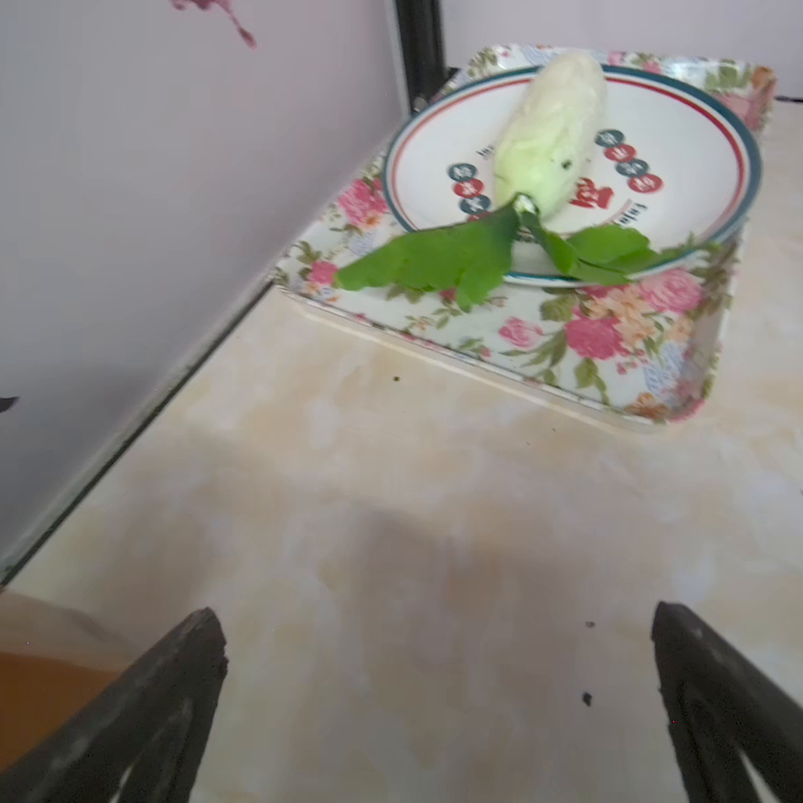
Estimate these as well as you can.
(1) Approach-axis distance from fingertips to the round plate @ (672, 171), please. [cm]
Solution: 20.9
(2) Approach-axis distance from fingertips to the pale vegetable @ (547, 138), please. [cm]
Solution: 18.5
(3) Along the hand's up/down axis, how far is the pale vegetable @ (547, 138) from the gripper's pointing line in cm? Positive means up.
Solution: 9.0
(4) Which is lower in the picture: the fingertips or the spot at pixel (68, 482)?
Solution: the fingertips
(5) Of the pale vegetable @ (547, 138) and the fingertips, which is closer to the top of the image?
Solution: the pale vegetable @ (547, 138)
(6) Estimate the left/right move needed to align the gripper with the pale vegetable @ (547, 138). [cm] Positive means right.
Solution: 5.8
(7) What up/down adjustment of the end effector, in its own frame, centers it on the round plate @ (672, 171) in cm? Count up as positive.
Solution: 7.5
